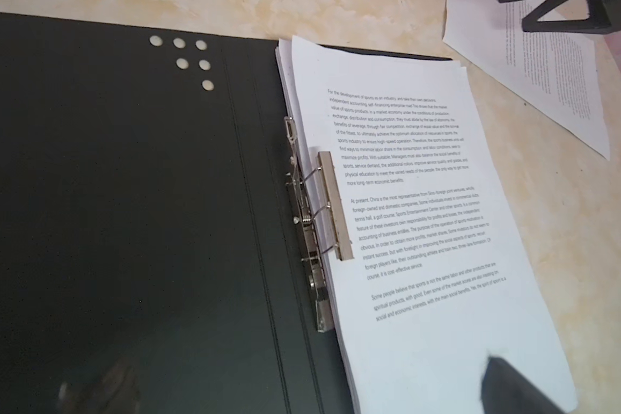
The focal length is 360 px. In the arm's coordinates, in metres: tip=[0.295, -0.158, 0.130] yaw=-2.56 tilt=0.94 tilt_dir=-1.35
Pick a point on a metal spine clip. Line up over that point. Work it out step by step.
Metal spine clip: pixel (304, 218)
Spot straight below the gripper: (204, 357)
Error right in the picture ≈ 0.056 m
Error up in the picture ≈ 0.077 m
Picture right, in the arm's axes = (cos(yaw), sin(yaw)) = (cos(-2.56), sin(-2.56)) = (-0.836, -0.549)
Picture up, in the arm's axes = (-sin(yaw), cos(yaw)) = (0.549, -0.836)
Move = error right * picture right + error up * picture up = 0.056 * (-0.836, -0.549) + 0.077 * (0.549, -0.836) = (-0.005, -0.095) m
New position = tip + move = (0.295, -0.158) + (-0.005, -0.095) = (0.290, -0.253) m
Distance to move = sqrt((-0.005)^2 + (-0.095)^2) = 0.095 m
Lined up already (within 0.02 m)? 0.095 >= 0.02, so no
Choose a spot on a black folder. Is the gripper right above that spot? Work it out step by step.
Black folder: pixel (49, 224)
Spot straight below the gripper: (204, 357)
Error right in the picture ≈ -0.084 m
Error up in the picture ≈ 0.060 m
Picture right, in the arm's axes = (cos(yaw), sin(yaw)) = (cos(-2.56), sin(-2.56)) = (-0.836, -0.549)
Picture up, in the arm's axes = (-sin(yaw), cos(yaw)) = (0.549, -0.836)
Move = error right * picture right + error up * picture up = -0.084 * (-0.836, -0.549) + 0.060 * (0.549, -0.836) = (0.103, -0.004) m
New position = tip + move = (0.295, -0.158) + (0.103, -0.004) = (0.398, -0.162) m
Distance to move = sqrt(0.103^2 + (-0.004)^2) = 0.103 m
Lined up (within 0.02 m)? 0.103 >= 0.02, so no
